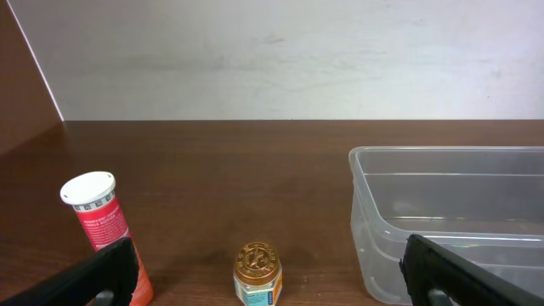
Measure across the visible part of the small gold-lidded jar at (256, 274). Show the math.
Actual span ≈ 4.2 cm
Edges: (234, 274), (281, 274)
Span in pixels = 281 − 234 = 47 px
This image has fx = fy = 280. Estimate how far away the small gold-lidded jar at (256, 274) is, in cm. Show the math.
Distance = focal length × actual span / span in pixels = 280 × 4.2 / 47 = 25.0 cm
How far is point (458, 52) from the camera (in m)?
0.547
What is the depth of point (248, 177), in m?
0.447
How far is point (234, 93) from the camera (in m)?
0.630
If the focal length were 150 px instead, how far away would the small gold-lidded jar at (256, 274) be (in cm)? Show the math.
Distance = focal length × actual span / span in pixels = 150 × 4.2 / 47 = 13.4 cm
